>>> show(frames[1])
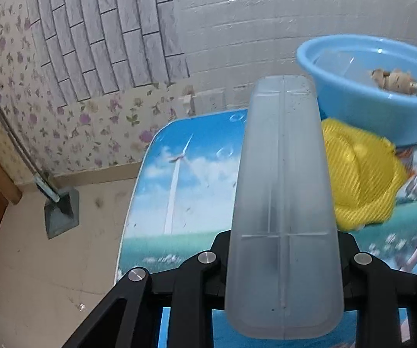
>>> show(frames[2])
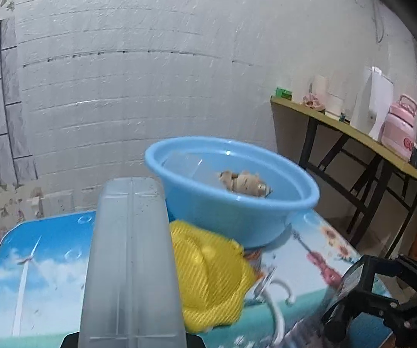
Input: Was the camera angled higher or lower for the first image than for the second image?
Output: lower
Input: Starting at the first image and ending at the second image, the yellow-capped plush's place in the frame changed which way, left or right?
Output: left
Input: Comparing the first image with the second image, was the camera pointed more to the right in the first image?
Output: no
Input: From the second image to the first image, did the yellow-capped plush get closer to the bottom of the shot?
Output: no
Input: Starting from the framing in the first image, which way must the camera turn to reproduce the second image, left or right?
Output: right
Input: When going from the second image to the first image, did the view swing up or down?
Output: down
